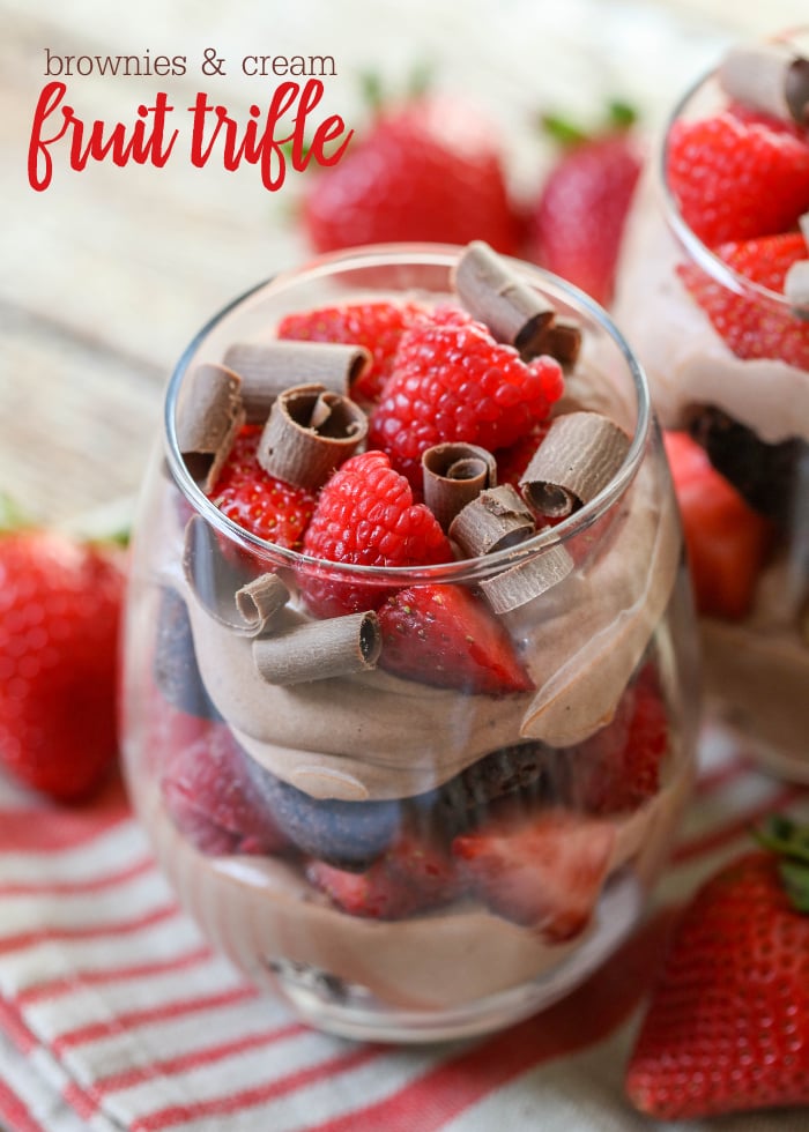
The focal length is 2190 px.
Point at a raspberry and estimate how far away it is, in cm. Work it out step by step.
Location: (459, 392)
Edges: (371, 417), (558, 364)
Size in the image = sqrt((558 - 371)**2 + (417 - 364)**2) = 194 px
Actual size ~ 2.4 cm
Distance from the camera = focal length * actual size / size in the image = 2190 * 2.4 / 194 = 27.1 cm
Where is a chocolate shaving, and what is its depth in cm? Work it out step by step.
Location: (292, 370)
Edges: (239, 375), (370, 358)
Size in the image = sqrt((370 - 239)**2 + (375 - 358)**2) = 132 px
Actual size ~ 1.7 cm
Distance from the camera = focal length * actual size / size in the image = 2190 * 1.7 / 132 = 28.2 cm
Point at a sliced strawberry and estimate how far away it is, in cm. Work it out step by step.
Location: (717, 531)
Edges: (682, 432), (742, 617)
Size in the image = sqrt((742 - 682)**2 + (617 - 432)**2) = 194 px
Actual size ~ 2.8 cm
Distance from the camera = focal length * actual size / size in the image = 2190 * 2.8 / 194 = 31.6 cm
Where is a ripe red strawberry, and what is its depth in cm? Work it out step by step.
Location: (416, 183)
Edges: (303, 208), (502, 166)
Size in the image = sqrt((502 - 303)**2 + (208 - 166)**2) = 203 px
Actual size ~ 3.9 cm
Distance from the camera = focal length * actual size / size in the image = 2190 * 3.9 / 203 = 42.1 cm
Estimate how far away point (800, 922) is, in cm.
29.8
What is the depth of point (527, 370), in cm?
27.3
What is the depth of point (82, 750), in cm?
34.2
